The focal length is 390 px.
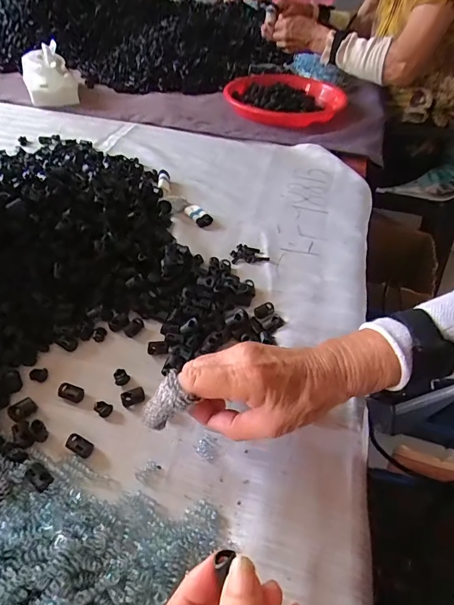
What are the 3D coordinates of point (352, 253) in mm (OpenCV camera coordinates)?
(151, -59, 472)

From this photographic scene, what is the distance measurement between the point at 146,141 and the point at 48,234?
1.130 feet

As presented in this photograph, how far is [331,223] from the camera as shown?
507mm

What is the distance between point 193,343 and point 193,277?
8.2 centimetres

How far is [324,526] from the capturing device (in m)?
0.275

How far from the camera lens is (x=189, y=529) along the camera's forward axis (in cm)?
26.8

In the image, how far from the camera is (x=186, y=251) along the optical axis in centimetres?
45.6

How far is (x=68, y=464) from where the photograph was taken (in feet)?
0.967

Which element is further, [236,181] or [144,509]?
[236,181]

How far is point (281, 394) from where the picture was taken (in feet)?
0.866

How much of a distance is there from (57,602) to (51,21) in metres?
1.144

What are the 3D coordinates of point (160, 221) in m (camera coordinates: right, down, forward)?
(-0.085, -0.104, 0.500)

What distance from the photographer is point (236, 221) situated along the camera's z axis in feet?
1.707

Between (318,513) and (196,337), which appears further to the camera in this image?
(196,337)

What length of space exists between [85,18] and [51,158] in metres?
0.577

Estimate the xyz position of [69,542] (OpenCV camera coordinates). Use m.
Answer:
(-0.098, 0.151, 0.245)

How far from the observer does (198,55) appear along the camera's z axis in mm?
800

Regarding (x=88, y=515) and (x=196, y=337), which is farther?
(x=196, y=337)

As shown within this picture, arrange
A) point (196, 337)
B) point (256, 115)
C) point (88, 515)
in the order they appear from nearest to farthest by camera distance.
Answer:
point (88, 515)
point (196, 337)
point (256, 115)

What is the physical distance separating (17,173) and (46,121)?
0.357 meters

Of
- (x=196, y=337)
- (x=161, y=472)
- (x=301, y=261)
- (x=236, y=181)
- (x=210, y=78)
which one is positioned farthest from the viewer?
(x=210, y=78)

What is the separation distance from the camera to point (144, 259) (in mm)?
426

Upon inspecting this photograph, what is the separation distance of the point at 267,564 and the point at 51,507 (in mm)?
149
